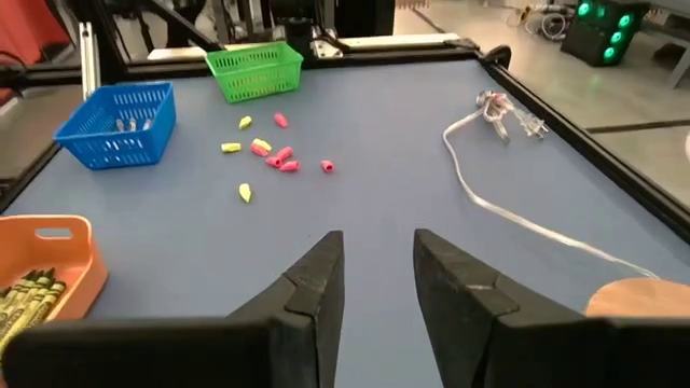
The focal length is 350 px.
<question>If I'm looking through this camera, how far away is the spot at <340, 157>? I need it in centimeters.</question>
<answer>The depth is 46.9 centimeters.</answer>
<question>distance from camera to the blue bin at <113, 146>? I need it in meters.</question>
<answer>I'd say 0.431 meters.</answer>
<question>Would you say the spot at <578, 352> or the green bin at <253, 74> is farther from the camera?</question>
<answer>Farther: the green bin at <253, 74></answer>
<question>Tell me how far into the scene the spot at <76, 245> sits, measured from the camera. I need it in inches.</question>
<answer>It's roughly 12.1 inches from the lens.</answer>
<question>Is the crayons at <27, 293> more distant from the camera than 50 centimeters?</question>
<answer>No.</answer>
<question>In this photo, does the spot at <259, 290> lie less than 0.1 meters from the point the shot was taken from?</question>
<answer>No.</answer>
